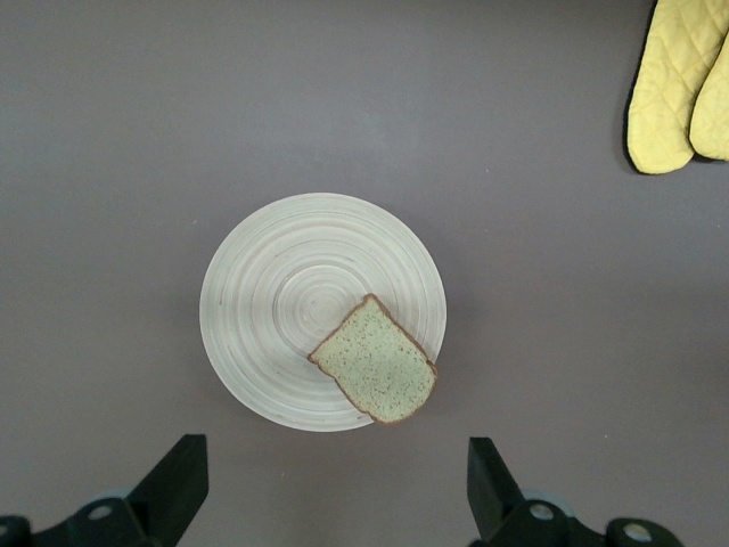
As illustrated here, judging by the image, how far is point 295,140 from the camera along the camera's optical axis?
540mm

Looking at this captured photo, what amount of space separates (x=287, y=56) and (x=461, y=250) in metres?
0.319

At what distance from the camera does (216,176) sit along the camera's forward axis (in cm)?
54.1

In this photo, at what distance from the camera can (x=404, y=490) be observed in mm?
618

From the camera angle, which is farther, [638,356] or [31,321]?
[638,356]

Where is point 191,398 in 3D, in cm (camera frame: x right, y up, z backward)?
(-23.4, -15.9, -58.3)

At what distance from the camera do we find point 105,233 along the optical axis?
54.4 centimetres

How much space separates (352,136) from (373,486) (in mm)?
472

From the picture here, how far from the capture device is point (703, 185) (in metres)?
0.572

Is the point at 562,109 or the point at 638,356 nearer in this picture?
the point at 562,109

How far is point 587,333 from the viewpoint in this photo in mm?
594

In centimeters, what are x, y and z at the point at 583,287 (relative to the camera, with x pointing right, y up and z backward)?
(28.7, -1.2, -58.5)

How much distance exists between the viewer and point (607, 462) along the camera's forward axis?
62.6 centimetres

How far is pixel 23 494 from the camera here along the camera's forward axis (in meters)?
0.589

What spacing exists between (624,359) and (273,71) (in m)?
0.593

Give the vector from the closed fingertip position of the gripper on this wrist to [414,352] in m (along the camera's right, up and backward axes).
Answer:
(0.066, -0.028, -0.372)

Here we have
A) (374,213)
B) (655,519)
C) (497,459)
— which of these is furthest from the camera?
(655,519)

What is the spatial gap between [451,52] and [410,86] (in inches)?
2.48

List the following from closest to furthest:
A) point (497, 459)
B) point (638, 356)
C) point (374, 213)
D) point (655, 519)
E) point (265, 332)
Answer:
point (497, 459)
point (374, 213)
point (265, 332)
point (638, 356)
point (655, 519)

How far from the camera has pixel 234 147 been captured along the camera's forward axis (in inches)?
21.13

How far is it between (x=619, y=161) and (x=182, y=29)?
1.835ft

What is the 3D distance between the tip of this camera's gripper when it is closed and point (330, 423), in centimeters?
41.9

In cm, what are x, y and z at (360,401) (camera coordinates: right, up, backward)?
(-0.9, -15.2, -54.5)

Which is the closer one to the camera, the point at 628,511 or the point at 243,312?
the point at 243,312

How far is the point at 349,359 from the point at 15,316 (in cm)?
42.6

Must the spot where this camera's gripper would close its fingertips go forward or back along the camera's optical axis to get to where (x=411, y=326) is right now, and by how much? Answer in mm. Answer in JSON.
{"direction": "forward", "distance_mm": 393}

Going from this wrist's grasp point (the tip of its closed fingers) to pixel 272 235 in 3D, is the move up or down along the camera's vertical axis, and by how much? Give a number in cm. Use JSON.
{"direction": "up", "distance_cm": 11.4}
